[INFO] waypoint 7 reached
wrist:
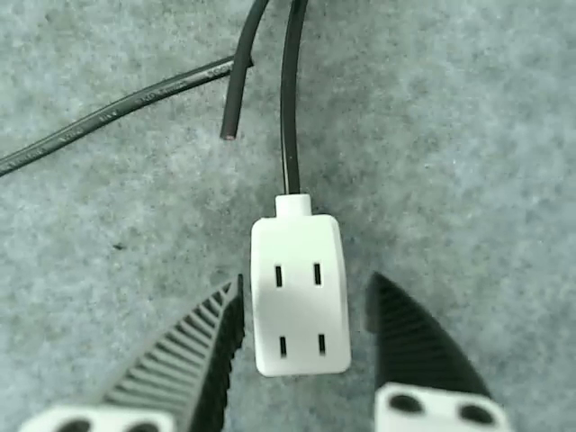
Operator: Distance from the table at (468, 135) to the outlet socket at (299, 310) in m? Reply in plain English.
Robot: The distance is about 0.091 meters.
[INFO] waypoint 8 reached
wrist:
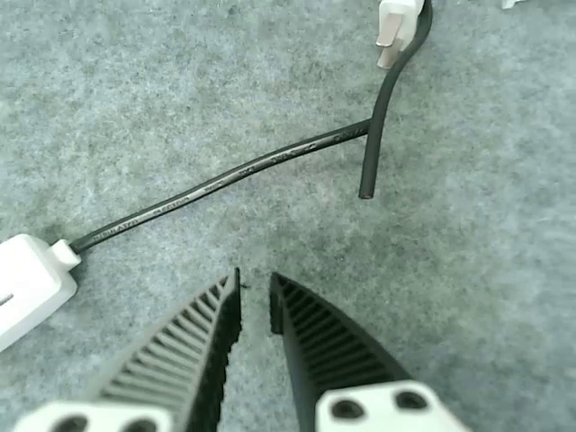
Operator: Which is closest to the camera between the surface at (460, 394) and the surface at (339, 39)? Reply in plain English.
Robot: It looks like the surface at (460, 394) is nearer.
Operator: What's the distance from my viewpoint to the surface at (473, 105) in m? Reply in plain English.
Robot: The depth is 0.170 meters.
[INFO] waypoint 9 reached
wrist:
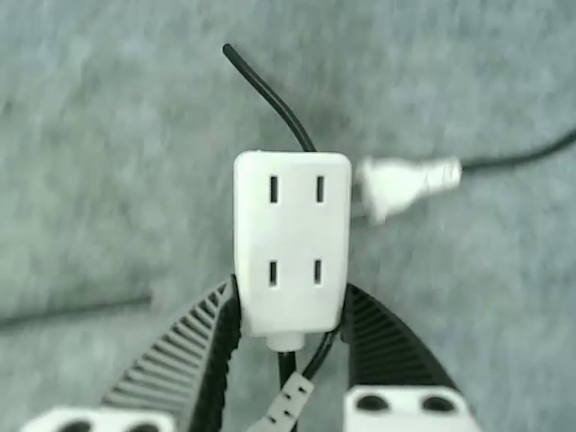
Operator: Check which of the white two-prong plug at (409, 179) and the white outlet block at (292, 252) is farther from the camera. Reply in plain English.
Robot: Probably the white two-prong plug.
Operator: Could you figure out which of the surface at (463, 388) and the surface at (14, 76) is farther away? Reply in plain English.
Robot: That's the surface at (463, 388).
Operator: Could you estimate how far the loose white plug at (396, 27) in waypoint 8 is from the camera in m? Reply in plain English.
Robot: Approximately 0.166 meters.
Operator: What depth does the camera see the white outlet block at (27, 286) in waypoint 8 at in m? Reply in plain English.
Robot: Roughly 0.148 meters from the viewpoint.
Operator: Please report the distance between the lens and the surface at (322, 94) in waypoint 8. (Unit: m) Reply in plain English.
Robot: Maybe 0.176 meters.
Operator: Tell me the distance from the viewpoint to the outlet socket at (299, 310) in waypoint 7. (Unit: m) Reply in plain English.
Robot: About 0.127 meters from the camera.
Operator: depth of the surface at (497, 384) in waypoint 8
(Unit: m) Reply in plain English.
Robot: Depth: 0.147 meters.
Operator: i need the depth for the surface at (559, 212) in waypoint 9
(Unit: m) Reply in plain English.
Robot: Estimated at 0.187 meters.
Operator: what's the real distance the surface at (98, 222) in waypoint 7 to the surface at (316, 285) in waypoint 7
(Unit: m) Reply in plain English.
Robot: Approximately 0.081 meters.
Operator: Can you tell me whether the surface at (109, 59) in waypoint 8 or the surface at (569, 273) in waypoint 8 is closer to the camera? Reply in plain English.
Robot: That's the surface at (569, 273) in waypoint 8.
